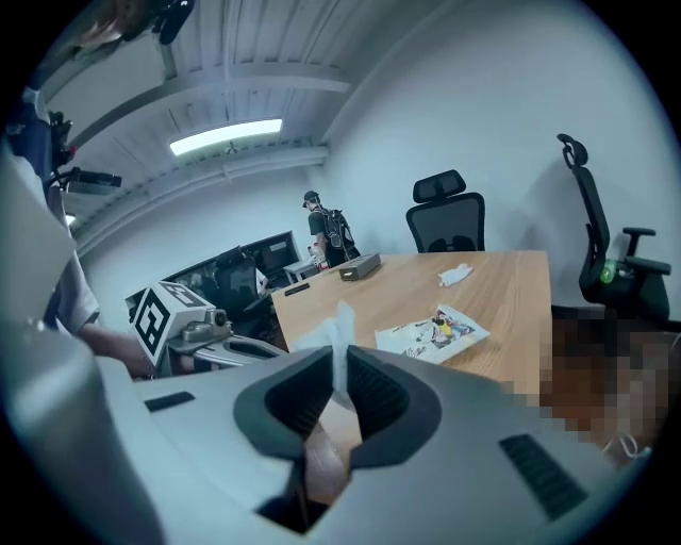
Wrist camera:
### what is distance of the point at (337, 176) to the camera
2.52 m

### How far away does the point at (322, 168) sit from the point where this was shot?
2.82 m

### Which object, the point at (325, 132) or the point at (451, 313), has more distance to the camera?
The point at (325, 132)

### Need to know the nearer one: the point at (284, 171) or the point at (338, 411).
The point at (338, 411)

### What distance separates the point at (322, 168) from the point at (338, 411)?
3.43 m

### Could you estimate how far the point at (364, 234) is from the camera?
2.53 m

